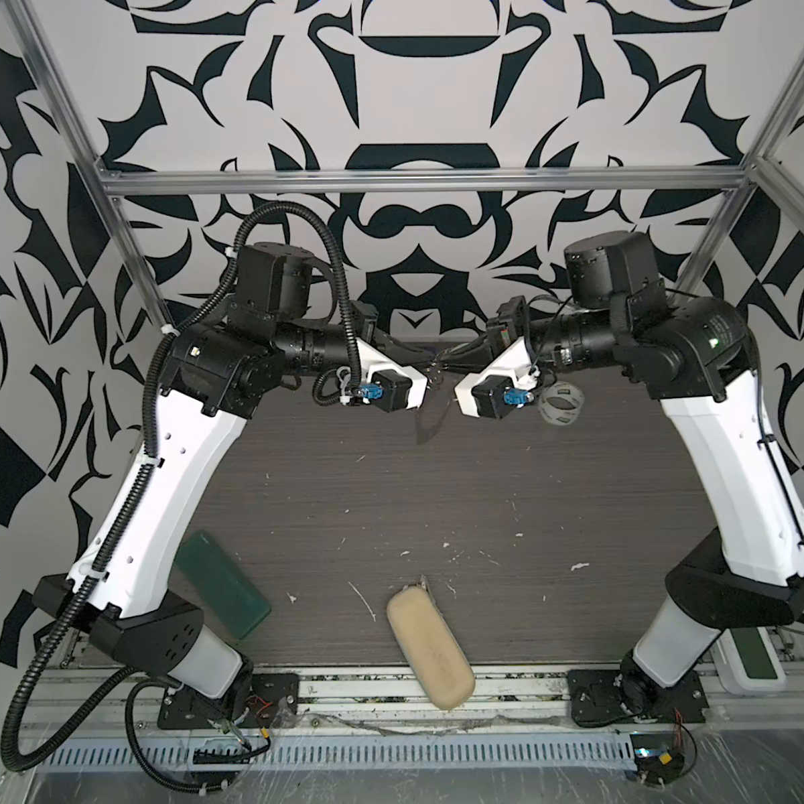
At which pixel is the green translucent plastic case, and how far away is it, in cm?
(224, 583), 85.3 cm
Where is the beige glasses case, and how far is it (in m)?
(430, 646), 0.766 m
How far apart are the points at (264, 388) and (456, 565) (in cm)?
58.6
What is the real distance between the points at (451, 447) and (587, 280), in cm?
64.3
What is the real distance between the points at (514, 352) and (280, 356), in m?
0.218
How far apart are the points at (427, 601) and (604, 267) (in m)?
0.596
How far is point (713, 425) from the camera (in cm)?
40.3
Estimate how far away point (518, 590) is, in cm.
86.3
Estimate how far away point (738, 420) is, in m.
0.405
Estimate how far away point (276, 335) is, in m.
0.461
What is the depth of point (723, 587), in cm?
45.6
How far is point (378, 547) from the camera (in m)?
0.905
